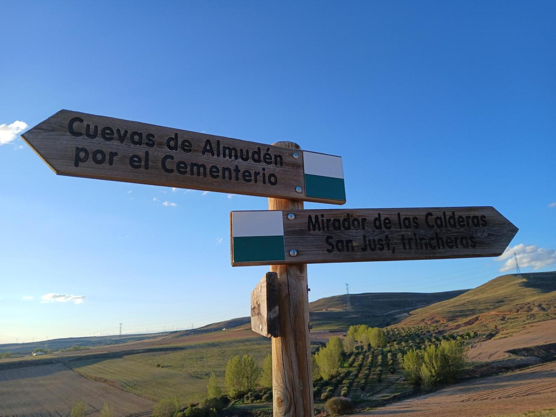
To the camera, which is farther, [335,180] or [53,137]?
[335,180]

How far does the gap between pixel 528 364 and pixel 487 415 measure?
1814 cm

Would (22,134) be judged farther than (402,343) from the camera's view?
No

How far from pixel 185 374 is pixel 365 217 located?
58029 millimetres

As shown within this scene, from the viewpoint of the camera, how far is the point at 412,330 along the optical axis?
73.7m

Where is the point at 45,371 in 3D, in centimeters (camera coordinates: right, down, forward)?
(-4171, 2925, 6312)

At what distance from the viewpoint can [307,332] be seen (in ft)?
9.30

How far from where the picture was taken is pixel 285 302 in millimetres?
2834

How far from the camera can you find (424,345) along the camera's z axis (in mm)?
49844

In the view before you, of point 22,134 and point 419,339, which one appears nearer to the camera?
point 22,134

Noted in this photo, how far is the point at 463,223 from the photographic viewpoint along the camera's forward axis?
320 centimetres

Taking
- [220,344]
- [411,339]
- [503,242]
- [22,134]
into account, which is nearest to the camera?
[22,134]

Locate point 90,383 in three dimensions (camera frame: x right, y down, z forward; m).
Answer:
(-28.49, 26.59, 53.47)

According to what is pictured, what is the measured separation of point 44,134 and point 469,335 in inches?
2565

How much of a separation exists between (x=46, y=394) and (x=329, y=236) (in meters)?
61.7

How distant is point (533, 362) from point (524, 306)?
4406cm

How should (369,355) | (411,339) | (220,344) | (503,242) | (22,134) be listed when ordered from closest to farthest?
(22,134), (503,242), (369,355), (411,339), (220,344)

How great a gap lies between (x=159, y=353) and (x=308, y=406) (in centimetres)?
7901

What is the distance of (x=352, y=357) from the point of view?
51.3 meters

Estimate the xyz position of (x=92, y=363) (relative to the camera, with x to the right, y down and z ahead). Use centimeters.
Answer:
(-3625, 3028, 6875)

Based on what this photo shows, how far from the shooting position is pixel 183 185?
9.11ft

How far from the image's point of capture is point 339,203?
337 centimetres

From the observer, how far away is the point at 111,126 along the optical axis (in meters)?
2.66
